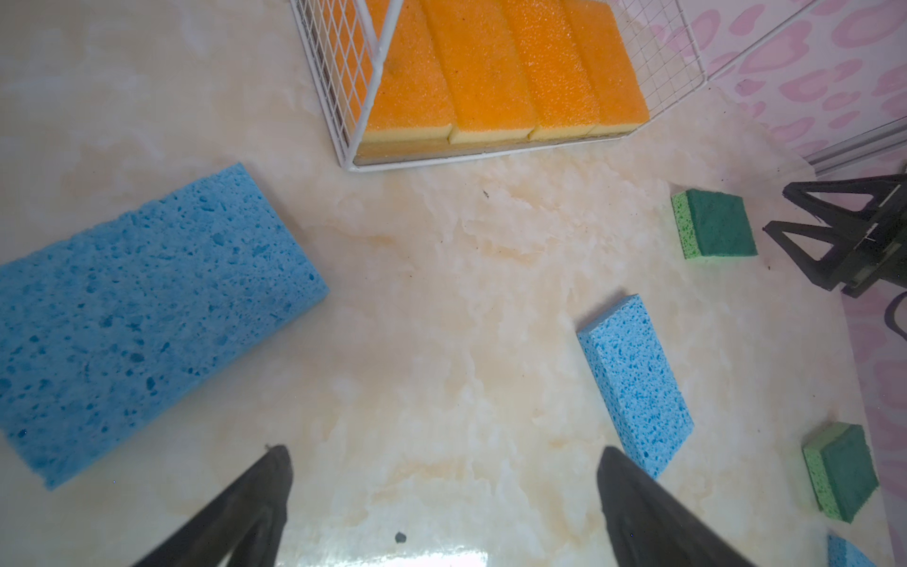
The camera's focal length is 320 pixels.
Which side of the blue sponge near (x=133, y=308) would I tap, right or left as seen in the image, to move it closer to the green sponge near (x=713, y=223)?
left
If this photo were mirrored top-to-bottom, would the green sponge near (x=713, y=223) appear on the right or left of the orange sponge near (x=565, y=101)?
right
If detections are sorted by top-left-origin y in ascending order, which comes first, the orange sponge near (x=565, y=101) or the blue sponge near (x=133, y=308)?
the orange sponge
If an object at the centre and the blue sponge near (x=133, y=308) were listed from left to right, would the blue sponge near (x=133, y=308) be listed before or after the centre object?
before
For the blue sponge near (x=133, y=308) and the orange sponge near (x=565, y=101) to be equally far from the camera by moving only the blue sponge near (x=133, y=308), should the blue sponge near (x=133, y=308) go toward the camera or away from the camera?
away from the camera
